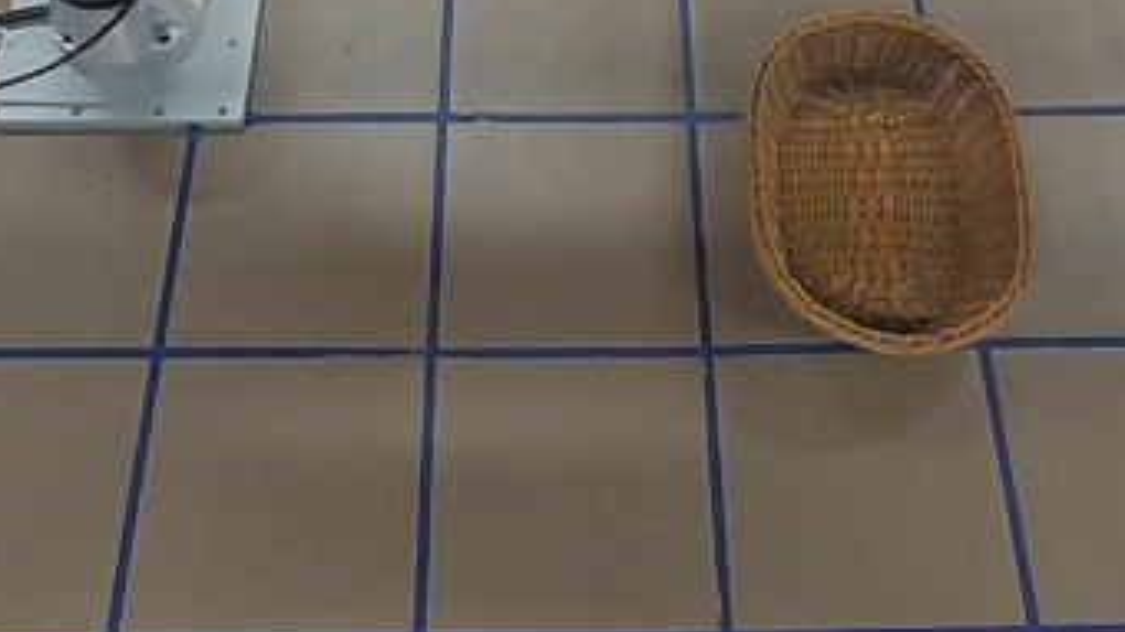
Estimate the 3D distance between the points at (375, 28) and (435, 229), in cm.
24.1
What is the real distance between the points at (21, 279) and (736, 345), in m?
0.645
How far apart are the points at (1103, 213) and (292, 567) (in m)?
0.784
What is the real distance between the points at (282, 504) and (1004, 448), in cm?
60.2
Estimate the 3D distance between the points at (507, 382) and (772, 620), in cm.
29.0
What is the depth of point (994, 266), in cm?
104.6
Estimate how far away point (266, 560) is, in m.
0.978
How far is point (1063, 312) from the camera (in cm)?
107.7
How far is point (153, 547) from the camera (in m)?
0.982
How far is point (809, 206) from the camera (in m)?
1.114
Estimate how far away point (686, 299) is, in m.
1.087
